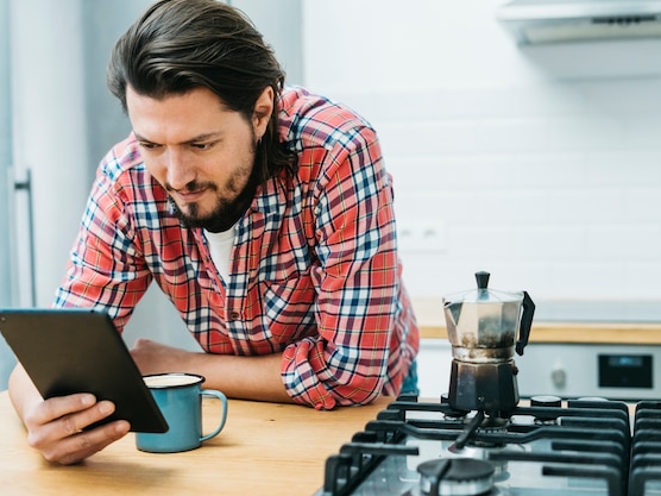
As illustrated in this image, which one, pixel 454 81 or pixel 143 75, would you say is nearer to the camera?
pixel 143 75

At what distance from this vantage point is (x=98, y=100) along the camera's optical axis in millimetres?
2676

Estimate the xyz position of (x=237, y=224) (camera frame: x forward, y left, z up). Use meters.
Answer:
(1.58, 0.15, 0.04)

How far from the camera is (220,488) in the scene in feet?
3.50

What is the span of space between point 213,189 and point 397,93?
5.49ft

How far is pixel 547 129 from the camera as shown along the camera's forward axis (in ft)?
9.65

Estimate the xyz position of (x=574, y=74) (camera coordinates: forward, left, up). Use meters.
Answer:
(2.92, -0.74, 0.53)

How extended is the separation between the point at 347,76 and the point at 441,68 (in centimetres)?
31

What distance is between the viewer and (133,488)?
1.08 metres

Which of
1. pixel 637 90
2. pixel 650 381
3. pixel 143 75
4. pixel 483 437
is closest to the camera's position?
pixel 483 437

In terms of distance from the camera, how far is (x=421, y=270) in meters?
3.03

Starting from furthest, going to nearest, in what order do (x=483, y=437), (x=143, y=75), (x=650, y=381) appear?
(x=650, y=381), (x=143, y=75), (x=483, y=437)

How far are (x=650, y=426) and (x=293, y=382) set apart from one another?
1.94 ft

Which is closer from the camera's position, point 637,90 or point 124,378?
point 124,378

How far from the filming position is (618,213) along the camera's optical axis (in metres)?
2.90

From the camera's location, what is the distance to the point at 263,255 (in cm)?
162

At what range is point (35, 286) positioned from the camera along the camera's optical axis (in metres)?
2.49

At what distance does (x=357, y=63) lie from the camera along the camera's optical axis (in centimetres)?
309

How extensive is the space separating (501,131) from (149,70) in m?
1.77

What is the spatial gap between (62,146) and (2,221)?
33 centimetres

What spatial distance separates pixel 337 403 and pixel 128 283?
0.43m

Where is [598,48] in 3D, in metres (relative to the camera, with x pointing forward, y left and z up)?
(2.90, -0.81, 0.60)

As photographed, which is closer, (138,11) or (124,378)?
(124,378)
